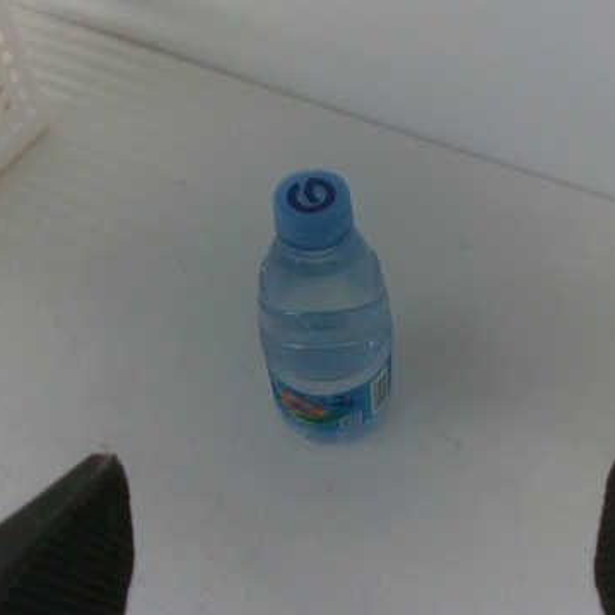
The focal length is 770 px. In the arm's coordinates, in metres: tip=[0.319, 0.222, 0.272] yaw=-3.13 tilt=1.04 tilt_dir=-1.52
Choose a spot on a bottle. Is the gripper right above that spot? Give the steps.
Bottle: at (325, 310)
Spot straight below the gripper: below the image
Offset right in the image ≈ -0.015 m
Offset up in the image ≈ 0.154 m
Image right, in the arm's axes = (cos(yaw), sin(yaw)) = (cos(-3.13), sin(-3.13)) = (-1.000, -0.012)
Image up, in the arm's axes = (-sin(yaw), cos(yaw)) = (0.012, -1.000)
Move = offset right * image right + offset up * image up = -0.015 * (-1.000, -0.012) + 0.154 * (0.012, -1.000) = (0.017, -0.154) m
New position = tip + move = (0.319, 0.222) + (0.017, -0.154) = (0.336, 0.068) m
Distance to move = sqrt(0.017^2 + (-0.154)^2) = 0.155 m
Lined up (within 0.02 m)? 0.155 >= 0.02, so no
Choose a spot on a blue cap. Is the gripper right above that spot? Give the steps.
Blue cap: at (313, 210)
Spot straight below the gripper: below the image
Offset right in the image ≈ -0.016 m
Offset up in the image ≈ 0.160 m
Image right, in the arm's axes = (cos(yaw), sin(yaw)) = (cos(-3.13), sin(-3.13)) = (-1.000, -0.012)
Image up, in the arm's axes = (-sin(yaw), cos(yaw)) = (0.012, -1.000)
Move = offset right * image right + offset up * image up = -0.016 * (-1.000, -0.012) + 0.160 * (0.012, -1.000) = (0.018, -0.160) m
New position = tip + move = (0.319, 0.222) + (0.018, -0.160) = (0.337, 0.062) m
Distance to move = sqrt(0.018^2 + (-0.160)^2) = 0.161 m
Lined up (within 0.02 m)? 0.161 >= 0.02, so no
